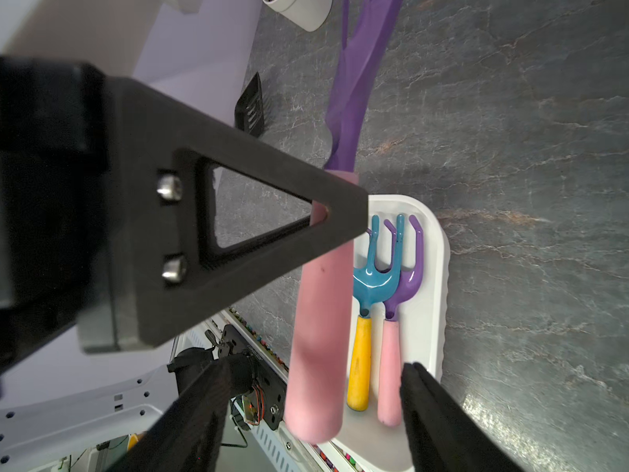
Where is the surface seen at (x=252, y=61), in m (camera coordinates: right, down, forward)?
(-0.138, -0.362, 0.576)

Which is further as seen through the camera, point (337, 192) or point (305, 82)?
point (305, 82)

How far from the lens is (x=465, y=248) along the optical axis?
27.4 centimetres

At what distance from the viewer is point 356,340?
315 millimetres

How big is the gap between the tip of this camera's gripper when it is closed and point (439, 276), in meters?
0.171

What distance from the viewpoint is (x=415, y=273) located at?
11.46 inches

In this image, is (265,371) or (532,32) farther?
(265,371)

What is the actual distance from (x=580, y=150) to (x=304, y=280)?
0.892ft

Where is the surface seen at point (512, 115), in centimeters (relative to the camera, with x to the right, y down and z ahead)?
(19.3, -10.9, 25.7)

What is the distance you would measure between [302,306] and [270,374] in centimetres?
38.5

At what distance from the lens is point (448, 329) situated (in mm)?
278

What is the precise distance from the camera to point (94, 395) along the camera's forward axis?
322 mm

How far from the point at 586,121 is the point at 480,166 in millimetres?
81

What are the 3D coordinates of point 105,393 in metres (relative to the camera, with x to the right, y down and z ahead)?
(-0.258, 0.181, 0.329)

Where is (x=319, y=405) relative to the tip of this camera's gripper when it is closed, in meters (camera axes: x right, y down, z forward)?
(0.002, 0.009, 0.002)

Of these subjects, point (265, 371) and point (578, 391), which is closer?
point (578, 391)

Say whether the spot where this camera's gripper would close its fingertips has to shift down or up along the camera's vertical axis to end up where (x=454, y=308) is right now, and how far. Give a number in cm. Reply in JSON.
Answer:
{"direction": "down", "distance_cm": 2.1}

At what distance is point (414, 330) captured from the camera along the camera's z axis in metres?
0.294

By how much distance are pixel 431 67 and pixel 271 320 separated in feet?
1.356

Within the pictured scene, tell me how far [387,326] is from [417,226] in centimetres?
10.9

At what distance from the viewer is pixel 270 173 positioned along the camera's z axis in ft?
0.257

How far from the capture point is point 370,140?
14.12 inches

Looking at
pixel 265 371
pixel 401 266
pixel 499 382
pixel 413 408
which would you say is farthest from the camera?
pixel 265 371

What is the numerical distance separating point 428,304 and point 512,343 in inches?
2.97

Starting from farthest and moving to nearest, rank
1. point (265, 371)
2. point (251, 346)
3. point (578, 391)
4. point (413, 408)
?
point (251, 346) → point (265, 371) → point (578, 391) → point (413, 408)

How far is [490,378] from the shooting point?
25.3cm

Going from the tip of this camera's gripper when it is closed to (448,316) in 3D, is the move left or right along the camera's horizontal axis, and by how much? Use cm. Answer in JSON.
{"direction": "right", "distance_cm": 14.0}
